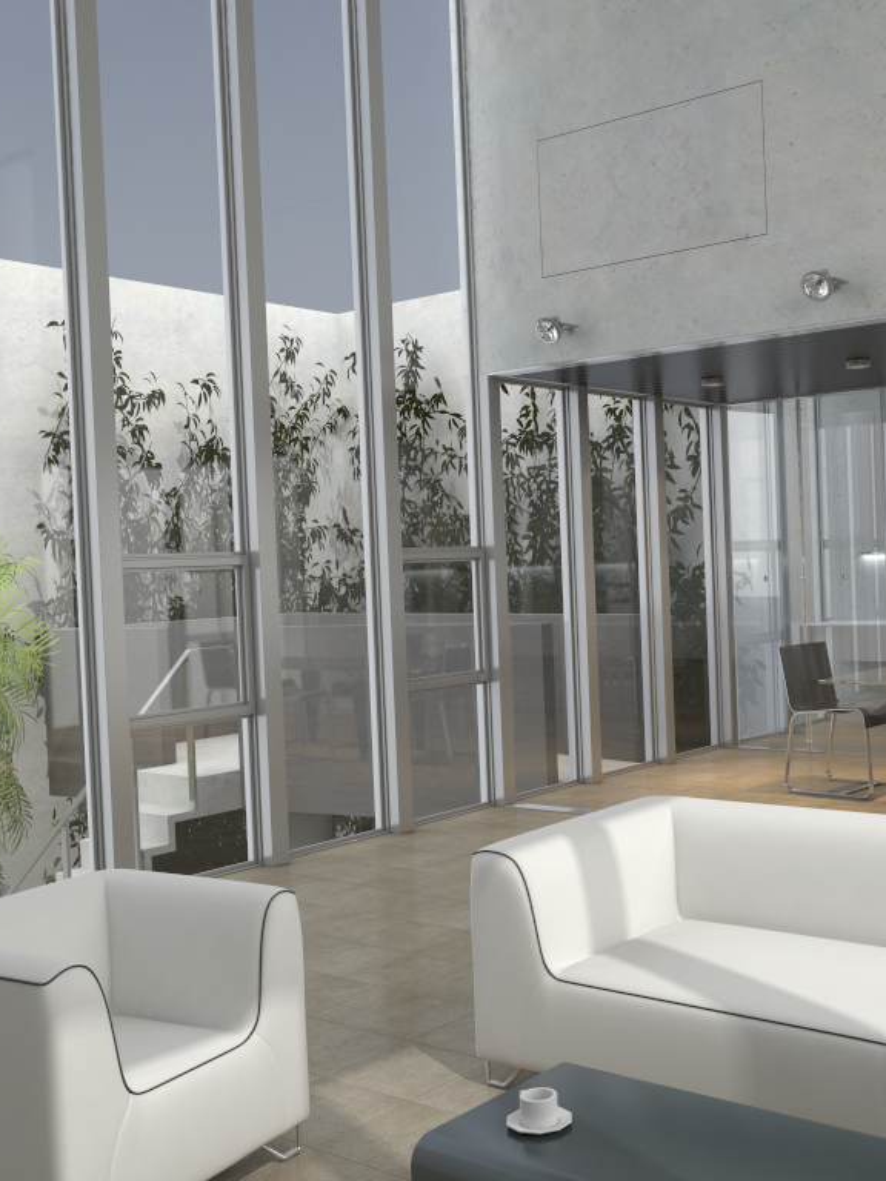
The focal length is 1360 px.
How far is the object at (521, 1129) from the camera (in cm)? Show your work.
Edge pixels: (505, 1122), (572, 1121)
Physical span ≈ 13.4 cm
Apparent span = sqrt((572 - 505)^2 + (1122 - 1121)^2) = 67 px
Distance = focal length * physical span / apparent span = 1360 * 13.4 / 67 = 272.0 cm
